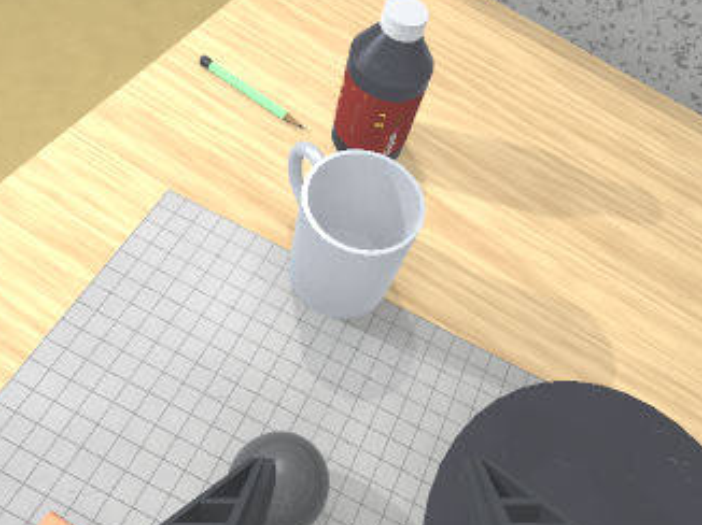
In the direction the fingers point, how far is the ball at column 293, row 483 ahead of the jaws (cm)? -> around 14.3 cm
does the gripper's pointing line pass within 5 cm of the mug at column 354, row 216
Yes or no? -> yes
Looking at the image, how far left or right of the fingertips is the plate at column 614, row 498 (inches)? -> right by 6.4 in
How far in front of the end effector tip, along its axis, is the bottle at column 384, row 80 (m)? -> around 0.288 m
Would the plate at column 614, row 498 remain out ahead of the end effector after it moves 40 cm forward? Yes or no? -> no
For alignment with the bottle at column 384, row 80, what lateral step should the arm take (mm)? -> right by 11 mm
